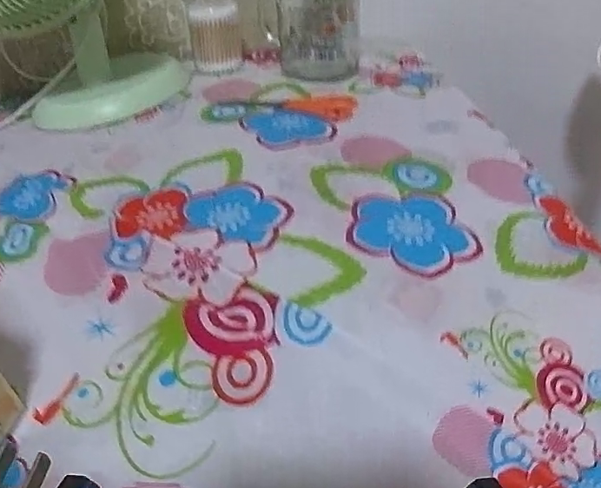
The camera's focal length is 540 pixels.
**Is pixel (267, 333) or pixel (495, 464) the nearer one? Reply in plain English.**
Between pixel (267, 333) and pixel (495, 464), the one that comes first in depth is pixel (495, 464).

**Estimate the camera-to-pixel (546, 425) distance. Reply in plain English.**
From the lens, pixel (546, 425) is about 0.209 m away.

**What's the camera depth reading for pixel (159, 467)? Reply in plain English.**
Seen from the camera, pixel (159, 467) lies at a depth of 0.201 m.

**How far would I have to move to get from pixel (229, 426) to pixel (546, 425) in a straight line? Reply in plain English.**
The actual distance between pixel (229, 426) and pixel (546, 425) is close to 0.141 m.

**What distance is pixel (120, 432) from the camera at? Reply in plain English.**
Pixel (120, 432) lies at roughly 0.214 m from the camera.

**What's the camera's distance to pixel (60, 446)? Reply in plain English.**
The distance from the camera to pixel (60, 446) is 0.208 m.

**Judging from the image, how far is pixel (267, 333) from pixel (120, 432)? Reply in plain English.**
Pixel (267, 333) and pixel (120, 432) are 0.085 m apart.

